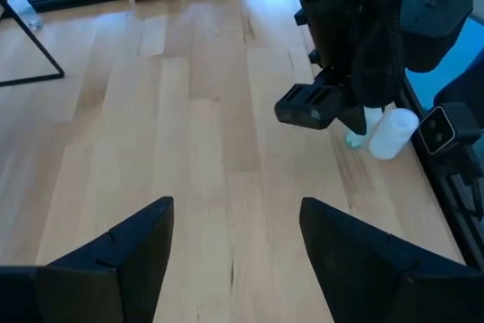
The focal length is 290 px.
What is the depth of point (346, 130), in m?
0.379
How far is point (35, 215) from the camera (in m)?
0.383
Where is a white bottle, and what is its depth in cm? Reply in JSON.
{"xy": [400, 122], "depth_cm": 30.5}
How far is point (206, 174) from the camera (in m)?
0.376
